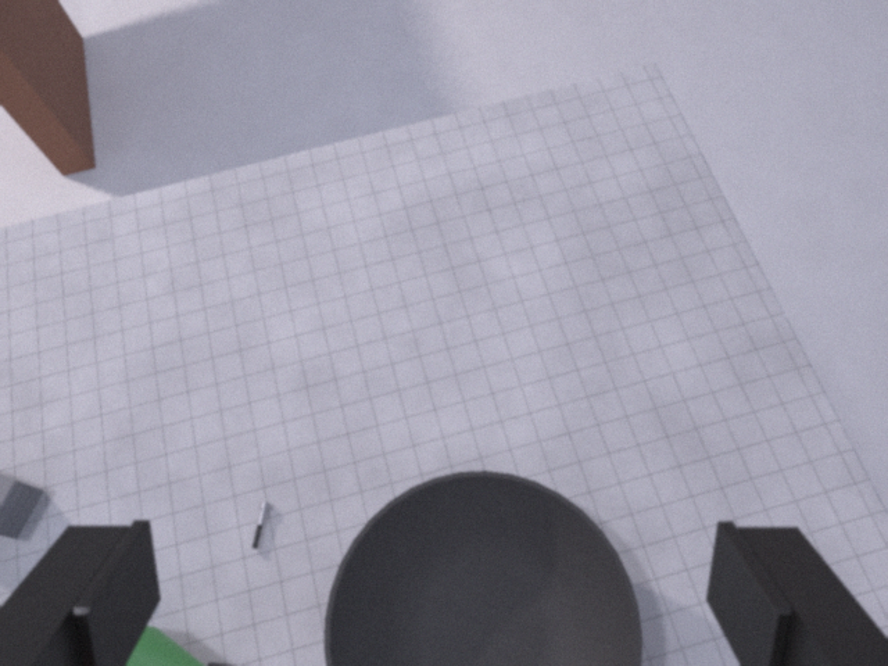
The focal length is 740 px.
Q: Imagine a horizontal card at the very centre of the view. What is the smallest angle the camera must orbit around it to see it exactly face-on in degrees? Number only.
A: 24
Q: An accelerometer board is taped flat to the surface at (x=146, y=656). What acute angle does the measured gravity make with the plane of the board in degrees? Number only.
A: 46
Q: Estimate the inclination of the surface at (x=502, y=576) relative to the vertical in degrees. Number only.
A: 90
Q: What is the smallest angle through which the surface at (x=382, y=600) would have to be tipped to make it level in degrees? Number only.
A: 40
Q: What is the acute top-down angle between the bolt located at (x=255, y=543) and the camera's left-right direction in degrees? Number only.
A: 81
